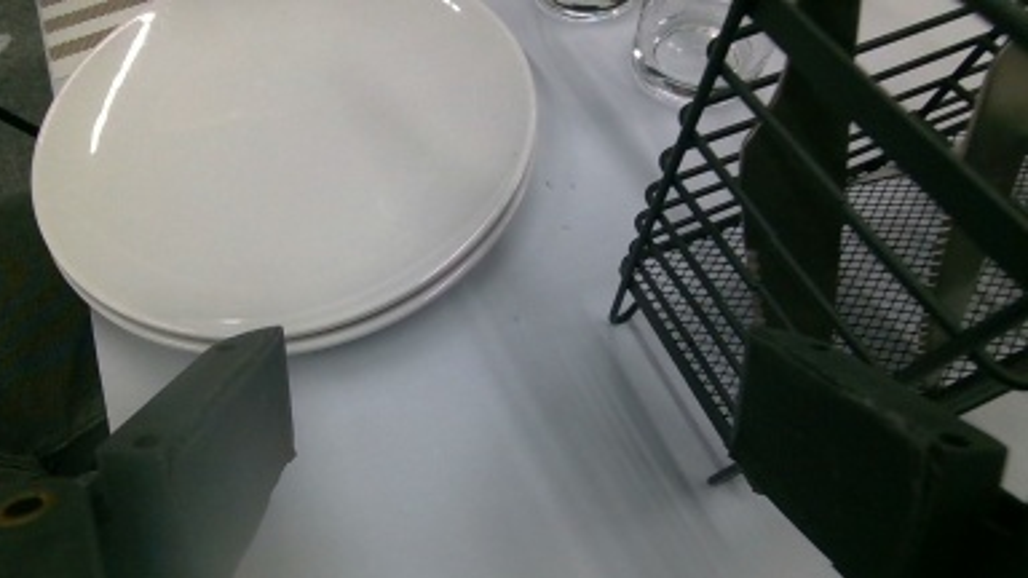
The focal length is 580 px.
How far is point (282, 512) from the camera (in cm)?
18.7
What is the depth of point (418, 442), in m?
0.195
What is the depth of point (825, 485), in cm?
7.3
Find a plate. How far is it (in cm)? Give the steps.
Position in the image: (285, 145)
Edge pixels: (33, 171), (523, 171)
Size in the image = 523 - 33 = 490 px
Actual size ≈ 19.0 cm
Depth = focal length * actual size / size in the image = 580 * 19.0 / 490 = 22.5 cm
